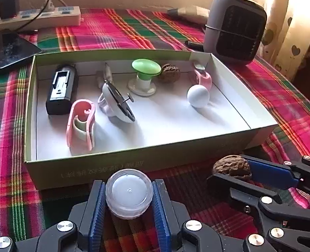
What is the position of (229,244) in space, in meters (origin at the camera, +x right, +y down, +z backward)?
(0.032, 0.048, -0.072)

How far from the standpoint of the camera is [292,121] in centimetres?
29.3

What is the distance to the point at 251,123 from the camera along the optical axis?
0.242m

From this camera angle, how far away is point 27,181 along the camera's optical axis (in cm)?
13.2

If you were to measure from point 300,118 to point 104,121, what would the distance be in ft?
1.097

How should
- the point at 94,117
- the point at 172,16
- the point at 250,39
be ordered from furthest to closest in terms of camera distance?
the point at 172,16
the point at 250,39
the point at 94,117

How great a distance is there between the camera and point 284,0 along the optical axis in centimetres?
41.3

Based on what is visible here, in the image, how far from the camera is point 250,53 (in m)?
0.358

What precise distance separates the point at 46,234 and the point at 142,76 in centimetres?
18.8

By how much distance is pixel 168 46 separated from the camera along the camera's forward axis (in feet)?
1.162

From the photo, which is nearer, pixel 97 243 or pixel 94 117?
pixel 97 243

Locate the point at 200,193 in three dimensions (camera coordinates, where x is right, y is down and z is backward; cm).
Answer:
(3.9, 5.5, -16.5)

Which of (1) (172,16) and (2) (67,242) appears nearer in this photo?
(2) (67,242)

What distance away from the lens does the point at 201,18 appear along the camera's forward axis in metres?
0.495

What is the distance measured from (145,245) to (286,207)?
9.4 cm

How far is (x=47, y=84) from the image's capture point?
0.691 ft

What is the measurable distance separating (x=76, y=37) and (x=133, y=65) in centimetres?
16.2

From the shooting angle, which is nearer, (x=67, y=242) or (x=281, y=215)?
(x=67, y=242)

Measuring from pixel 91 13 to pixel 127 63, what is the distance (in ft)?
0.959

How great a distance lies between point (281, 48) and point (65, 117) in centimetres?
98.7

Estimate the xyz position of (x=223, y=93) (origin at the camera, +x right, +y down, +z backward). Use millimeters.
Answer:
(97, -46, -279)

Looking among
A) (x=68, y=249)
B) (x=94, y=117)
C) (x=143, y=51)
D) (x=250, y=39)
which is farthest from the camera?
(x=250, y=39)

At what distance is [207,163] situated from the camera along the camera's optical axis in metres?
0.188
